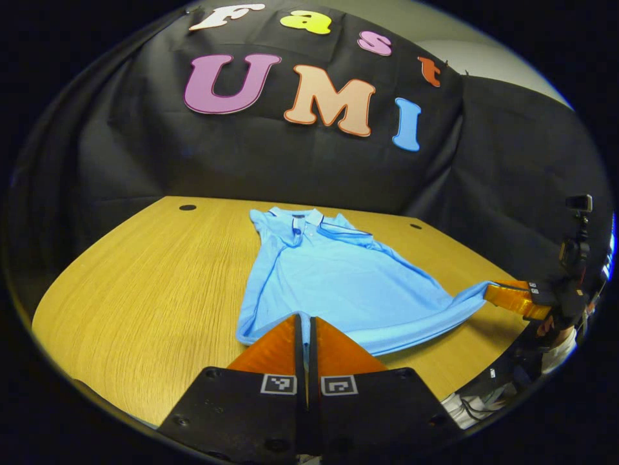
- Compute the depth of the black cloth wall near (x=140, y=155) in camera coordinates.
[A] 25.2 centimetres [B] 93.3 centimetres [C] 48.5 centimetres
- [C]
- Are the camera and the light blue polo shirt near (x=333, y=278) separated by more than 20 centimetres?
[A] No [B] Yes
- [B]
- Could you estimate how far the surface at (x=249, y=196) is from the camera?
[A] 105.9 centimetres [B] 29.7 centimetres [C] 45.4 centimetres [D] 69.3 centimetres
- [D]
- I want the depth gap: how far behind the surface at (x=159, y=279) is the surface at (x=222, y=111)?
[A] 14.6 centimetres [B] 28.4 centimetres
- [B]
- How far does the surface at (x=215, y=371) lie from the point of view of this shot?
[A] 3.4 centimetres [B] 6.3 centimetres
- [B]
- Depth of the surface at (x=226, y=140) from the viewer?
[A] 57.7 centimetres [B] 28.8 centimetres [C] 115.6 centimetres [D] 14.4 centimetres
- [A]
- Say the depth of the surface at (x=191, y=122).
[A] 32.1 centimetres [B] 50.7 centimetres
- [B]
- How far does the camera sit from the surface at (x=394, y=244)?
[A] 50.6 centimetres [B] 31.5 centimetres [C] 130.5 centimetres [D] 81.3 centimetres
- [A]
